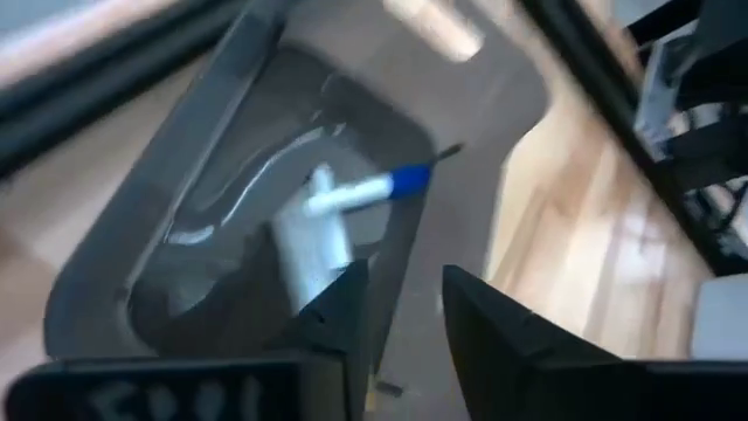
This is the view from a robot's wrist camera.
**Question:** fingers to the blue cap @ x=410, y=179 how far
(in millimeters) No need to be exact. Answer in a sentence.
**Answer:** The Euclidean distance from the gripper fingertips to the blue cap @ x=410, y=179 is 129 mm.

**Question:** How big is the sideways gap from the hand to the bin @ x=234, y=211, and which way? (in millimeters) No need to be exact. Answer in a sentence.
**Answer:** Relative to the jaws, the side-to-side position of the bin @ x=234, y=211 is 78 mm to the left.

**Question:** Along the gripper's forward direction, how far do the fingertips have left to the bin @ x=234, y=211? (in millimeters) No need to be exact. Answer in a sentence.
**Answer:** Depth-wise, along the approach, the bin @ x=234, y=211 lies in front of the fingers by 72 mm.

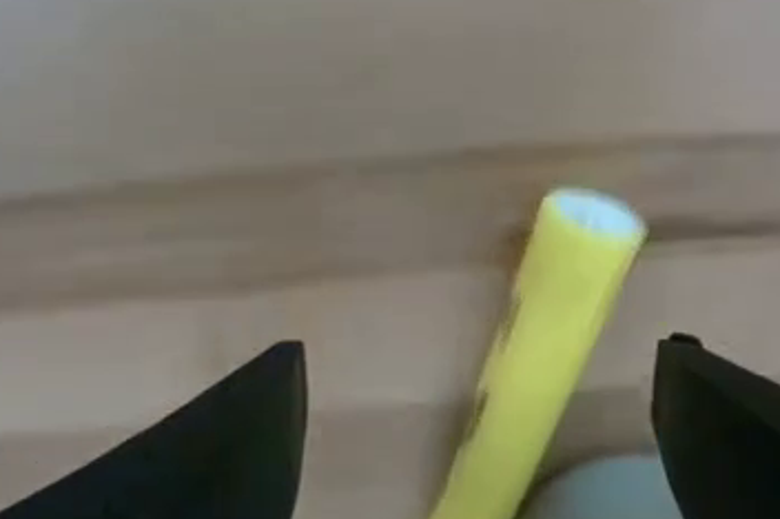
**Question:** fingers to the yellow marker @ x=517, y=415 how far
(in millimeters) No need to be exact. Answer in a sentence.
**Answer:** The Euclidean distance from the gripper fingertips to the yellow marker @ x=517, y=415 is 43 mm.

